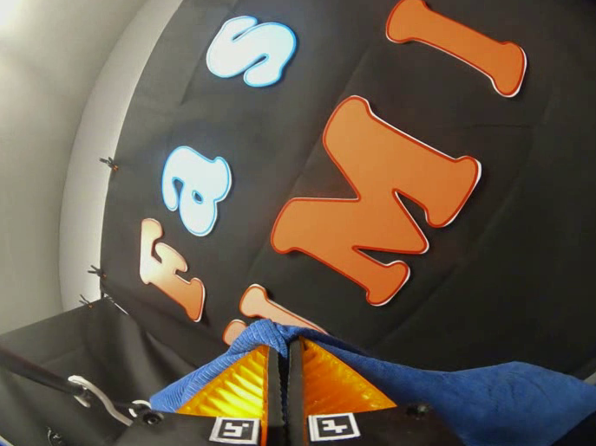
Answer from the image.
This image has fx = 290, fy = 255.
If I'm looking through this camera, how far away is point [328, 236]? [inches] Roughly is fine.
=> 21 inches
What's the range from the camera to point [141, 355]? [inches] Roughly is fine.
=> 28 inches
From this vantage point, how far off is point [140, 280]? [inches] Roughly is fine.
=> 30 inches
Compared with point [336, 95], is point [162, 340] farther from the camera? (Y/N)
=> Y
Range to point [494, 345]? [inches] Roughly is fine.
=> 19 inches
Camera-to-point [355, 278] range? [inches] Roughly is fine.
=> 21 inches
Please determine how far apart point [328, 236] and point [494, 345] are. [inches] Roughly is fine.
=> 20 inches
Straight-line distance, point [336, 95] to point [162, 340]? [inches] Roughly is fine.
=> 38 inches
